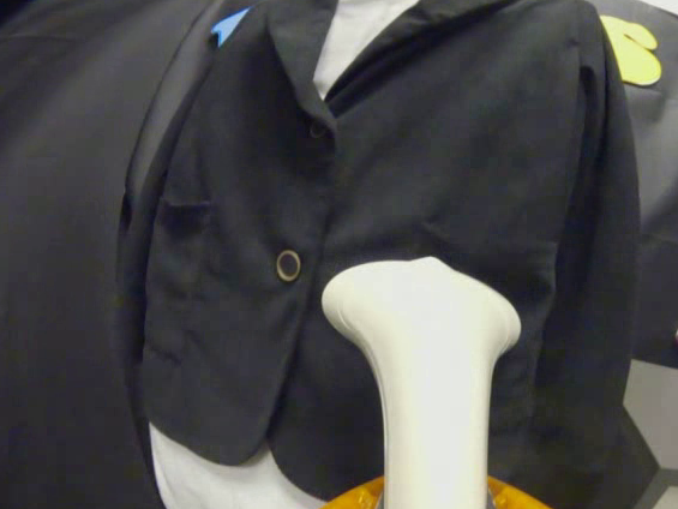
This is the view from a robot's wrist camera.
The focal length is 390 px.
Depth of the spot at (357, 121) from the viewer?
Around 11.5 inches.
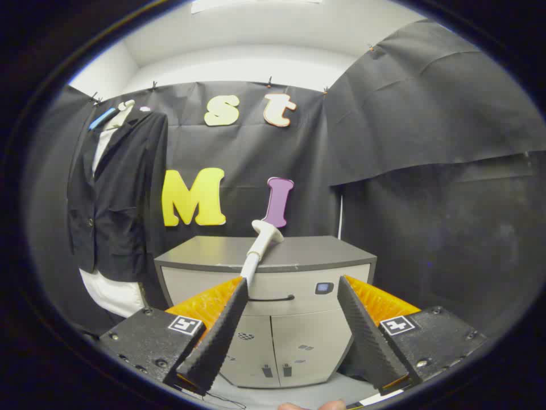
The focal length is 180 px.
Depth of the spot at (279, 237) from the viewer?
Around 23.5 inches.
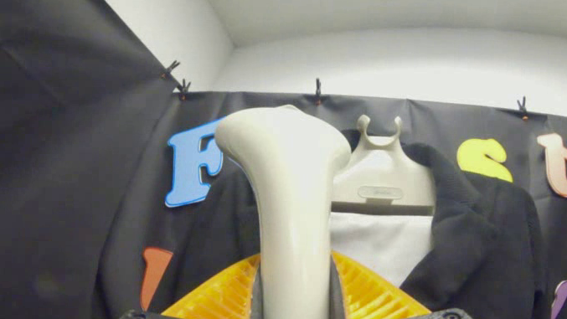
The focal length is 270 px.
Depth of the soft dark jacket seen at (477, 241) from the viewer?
Around 7.0 inches.
